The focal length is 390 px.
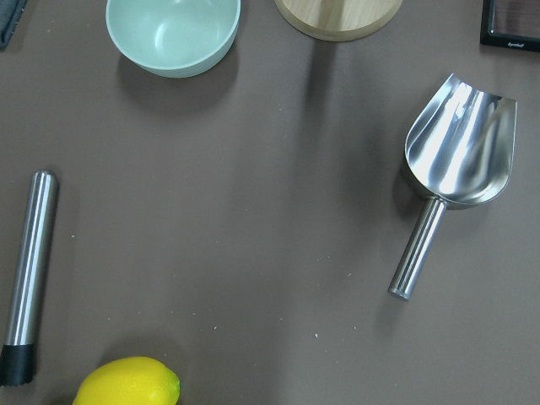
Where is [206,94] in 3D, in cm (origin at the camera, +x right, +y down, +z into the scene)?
(-7.0, -11.6, 42.4)

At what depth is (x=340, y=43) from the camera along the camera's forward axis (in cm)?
42.7

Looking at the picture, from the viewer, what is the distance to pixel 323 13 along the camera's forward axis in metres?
0.423

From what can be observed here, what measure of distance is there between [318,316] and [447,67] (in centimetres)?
29.3

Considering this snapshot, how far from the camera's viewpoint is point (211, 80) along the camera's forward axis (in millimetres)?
427

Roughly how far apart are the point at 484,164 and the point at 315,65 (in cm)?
19.9

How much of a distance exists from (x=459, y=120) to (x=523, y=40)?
114 millimetres

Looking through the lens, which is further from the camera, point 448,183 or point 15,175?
point 15,175

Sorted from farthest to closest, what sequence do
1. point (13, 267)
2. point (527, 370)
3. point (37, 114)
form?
point (37, 114) → point (13, 267) → point (527, 370)

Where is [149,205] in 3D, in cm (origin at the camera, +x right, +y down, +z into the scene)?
(-12.5, 0.4, 40.4)

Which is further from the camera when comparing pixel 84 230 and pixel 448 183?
pixel 84 230

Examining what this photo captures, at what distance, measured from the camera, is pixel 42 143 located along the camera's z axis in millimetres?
424

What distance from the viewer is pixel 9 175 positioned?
1.373 feet

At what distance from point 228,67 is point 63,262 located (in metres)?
0.268

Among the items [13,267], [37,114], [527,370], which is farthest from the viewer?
[37,114]

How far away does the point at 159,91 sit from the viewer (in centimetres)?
42.8

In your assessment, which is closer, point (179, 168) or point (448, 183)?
point (448, 183)

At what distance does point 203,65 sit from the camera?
1.255 ft

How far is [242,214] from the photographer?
0.396 meters

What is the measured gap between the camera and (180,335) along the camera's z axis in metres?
0.377

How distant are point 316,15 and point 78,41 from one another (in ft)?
0.892

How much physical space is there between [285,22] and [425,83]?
0.167 metres

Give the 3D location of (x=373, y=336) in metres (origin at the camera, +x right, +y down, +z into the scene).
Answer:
(0.096, 0.127, 0.367)
